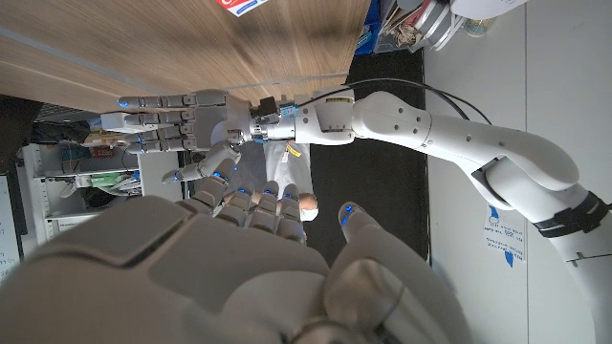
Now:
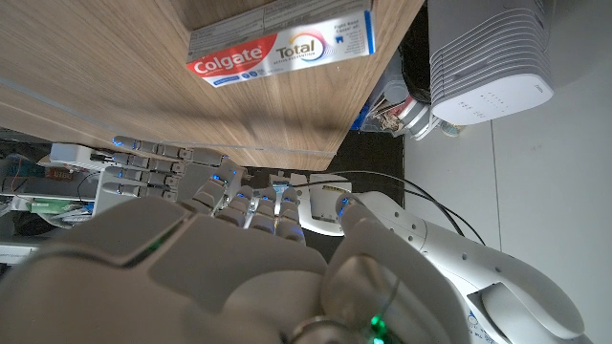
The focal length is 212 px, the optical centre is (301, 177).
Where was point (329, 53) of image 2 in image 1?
out of view
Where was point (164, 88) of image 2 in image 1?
[190, 31]
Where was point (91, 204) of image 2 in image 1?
[136, 172]
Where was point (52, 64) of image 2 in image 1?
[102, 28]
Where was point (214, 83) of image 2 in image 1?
[236, 11]
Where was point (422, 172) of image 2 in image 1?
[444, 86]
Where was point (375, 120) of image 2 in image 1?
[389, 37]
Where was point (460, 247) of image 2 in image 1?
[465, 131]
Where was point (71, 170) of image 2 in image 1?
[111, 146]
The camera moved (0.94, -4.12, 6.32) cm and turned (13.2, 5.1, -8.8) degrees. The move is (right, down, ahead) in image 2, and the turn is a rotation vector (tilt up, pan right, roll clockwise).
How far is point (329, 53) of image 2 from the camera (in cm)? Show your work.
Same point in image 1: out of view, so can't triangulate
Depth ≈ 14.7 cm
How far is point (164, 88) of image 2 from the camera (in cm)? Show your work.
Same point in image 1: (190, 31)
Lens distortion: small, but non-square pixels can throw off triangulation
Depth ≈ 25.8 cm
